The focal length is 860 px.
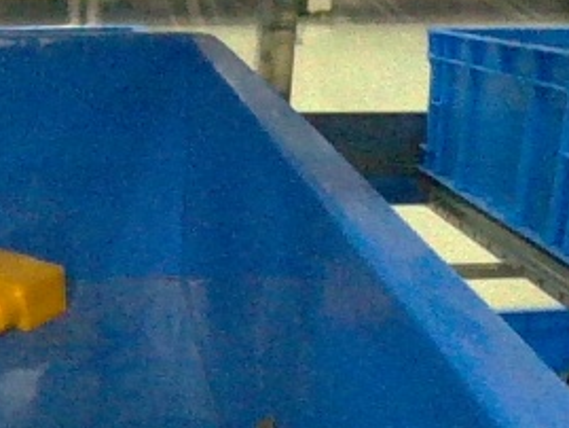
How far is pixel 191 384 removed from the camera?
1.526ft

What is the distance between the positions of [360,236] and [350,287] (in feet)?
0.044

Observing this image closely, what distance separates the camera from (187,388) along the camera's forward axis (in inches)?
18.14

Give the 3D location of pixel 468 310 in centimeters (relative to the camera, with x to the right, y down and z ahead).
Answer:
(3.9, 2.1, 18.6)

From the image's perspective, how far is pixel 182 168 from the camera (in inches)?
22.13

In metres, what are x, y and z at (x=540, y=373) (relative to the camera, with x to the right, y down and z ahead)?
(0.047, 0.030, 0.161)

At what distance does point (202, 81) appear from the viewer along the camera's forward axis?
0.489 meters

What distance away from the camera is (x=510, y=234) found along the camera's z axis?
2.721 ft

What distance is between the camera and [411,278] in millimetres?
201

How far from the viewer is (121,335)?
1.681ft

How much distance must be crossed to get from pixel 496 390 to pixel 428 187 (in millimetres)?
897

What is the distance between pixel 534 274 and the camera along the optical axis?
2.628 feet

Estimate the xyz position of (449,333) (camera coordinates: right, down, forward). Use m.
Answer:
(0.033, 0.024, 0.175)

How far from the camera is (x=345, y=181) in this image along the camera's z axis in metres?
0.269
